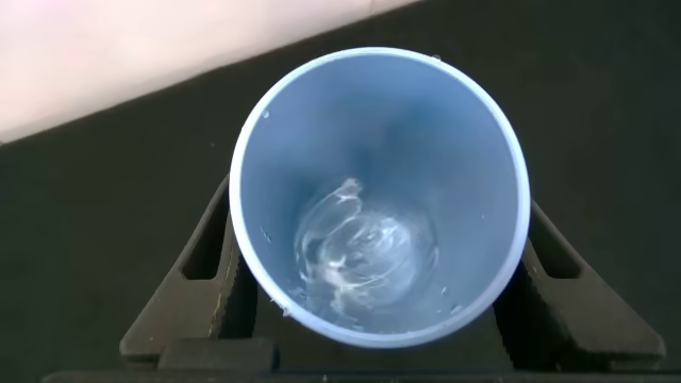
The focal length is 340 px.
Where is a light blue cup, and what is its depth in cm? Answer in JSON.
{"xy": [377, 117], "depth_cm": 10.7}
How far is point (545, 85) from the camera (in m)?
0.300
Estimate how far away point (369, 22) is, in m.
0.327
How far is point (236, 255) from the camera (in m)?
0.084
